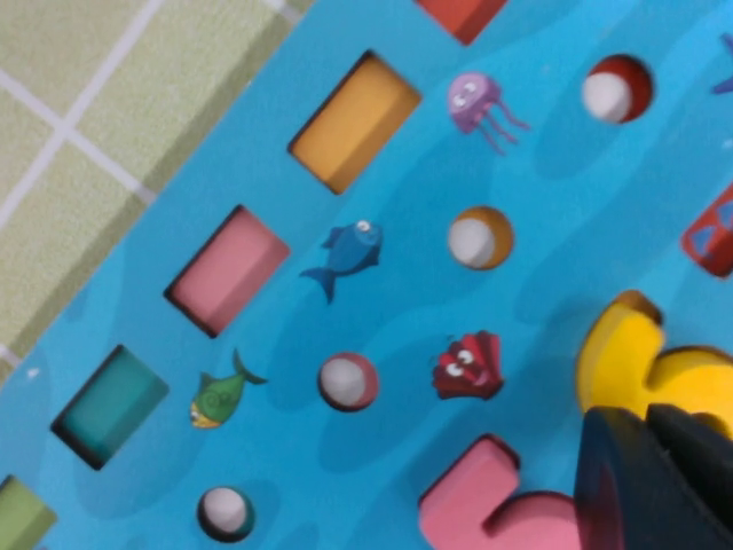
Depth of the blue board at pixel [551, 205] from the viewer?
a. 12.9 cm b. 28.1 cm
a. 12.9 cm
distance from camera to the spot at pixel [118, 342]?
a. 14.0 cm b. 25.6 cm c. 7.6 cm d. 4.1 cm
a. 14.0 cm
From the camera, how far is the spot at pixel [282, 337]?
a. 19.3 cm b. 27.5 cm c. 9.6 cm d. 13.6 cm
d. 13.6 cm
